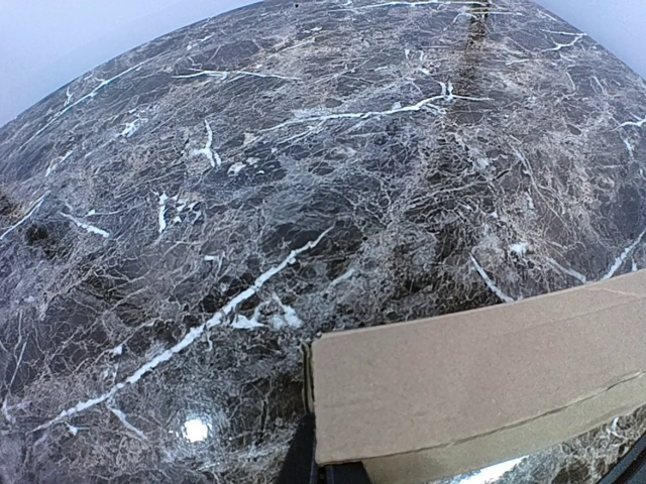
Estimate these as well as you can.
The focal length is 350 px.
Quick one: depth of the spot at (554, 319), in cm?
9.3 centimeters
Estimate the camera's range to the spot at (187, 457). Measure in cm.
16.9 centimeters
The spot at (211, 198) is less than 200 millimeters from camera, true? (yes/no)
no
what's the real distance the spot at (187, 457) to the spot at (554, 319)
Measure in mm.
200 millimeters
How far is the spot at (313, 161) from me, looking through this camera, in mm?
271 millimeters
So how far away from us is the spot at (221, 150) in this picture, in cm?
28.8 centimeters
